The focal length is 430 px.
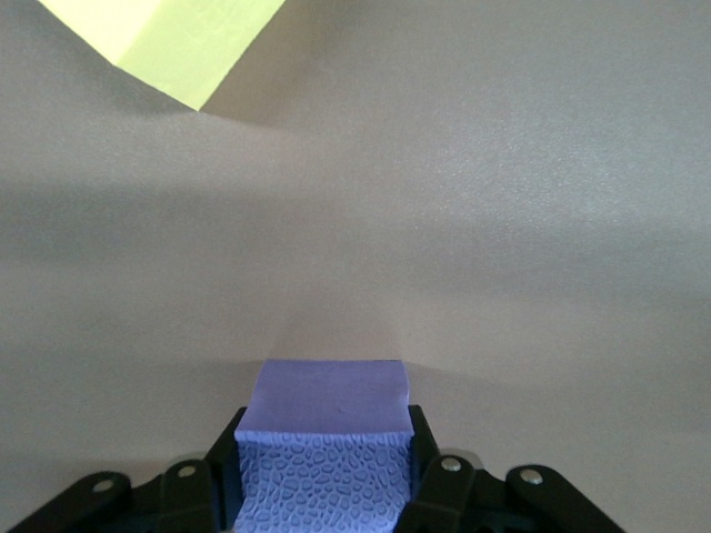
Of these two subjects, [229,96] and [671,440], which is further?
[671,440]

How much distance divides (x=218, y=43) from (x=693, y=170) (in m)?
0.194

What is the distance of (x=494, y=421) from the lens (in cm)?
19.4

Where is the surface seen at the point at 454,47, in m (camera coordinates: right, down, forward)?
(0.038, -0.087, 0.168)

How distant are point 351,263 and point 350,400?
0.187 feet

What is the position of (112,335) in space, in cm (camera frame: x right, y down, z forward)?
(-10.5, 2.9, 18.2)

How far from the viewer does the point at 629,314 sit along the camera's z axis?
0.616ft

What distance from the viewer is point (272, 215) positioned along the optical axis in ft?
0.578

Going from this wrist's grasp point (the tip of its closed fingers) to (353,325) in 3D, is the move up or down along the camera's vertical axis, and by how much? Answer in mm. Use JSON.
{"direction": "up", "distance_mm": 35}

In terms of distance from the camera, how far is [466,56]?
16.9 cm

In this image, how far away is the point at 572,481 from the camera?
0.656 ft

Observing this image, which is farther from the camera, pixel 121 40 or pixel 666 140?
pixel 666 140

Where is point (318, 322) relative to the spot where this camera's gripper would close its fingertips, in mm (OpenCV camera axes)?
(-6, -37, 20)

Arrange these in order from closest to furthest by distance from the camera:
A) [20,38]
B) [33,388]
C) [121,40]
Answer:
[121,40], [20,38], [33,388]

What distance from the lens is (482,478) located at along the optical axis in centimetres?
11.5

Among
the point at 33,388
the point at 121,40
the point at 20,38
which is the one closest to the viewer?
the point at 121,40

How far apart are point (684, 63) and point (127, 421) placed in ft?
0.913

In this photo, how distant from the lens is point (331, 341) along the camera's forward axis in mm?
185

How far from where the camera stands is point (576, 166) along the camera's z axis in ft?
0.580

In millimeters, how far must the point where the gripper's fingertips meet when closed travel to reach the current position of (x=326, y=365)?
26

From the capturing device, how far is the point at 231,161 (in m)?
0.172

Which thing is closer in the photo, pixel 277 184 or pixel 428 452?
pixel 428 452

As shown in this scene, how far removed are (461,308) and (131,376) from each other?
146mm

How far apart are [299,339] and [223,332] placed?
0.032 metres

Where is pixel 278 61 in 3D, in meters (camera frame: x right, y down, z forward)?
(-0.031, -0.081, 0.167)

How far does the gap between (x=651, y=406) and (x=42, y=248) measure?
27.5cm

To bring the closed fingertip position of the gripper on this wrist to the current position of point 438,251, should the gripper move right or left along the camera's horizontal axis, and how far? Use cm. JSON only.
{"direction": "right", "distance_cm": 4.5}
